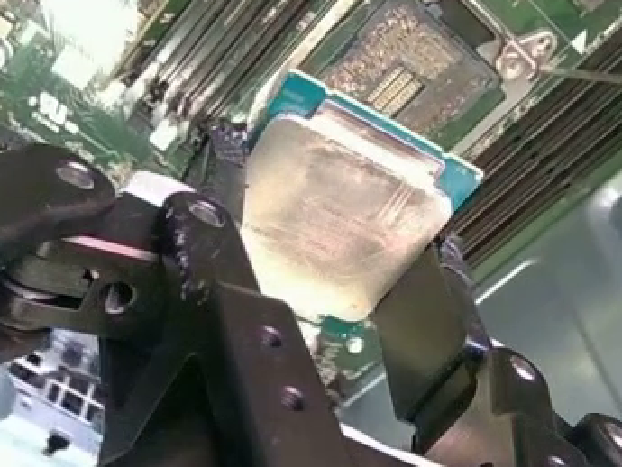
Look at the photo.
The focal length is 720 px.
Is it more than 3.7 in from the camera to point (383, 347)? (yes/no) Yes
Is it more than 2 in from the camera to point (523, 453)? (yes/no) Yes
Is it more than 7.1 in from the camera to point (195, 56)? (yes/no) Yes
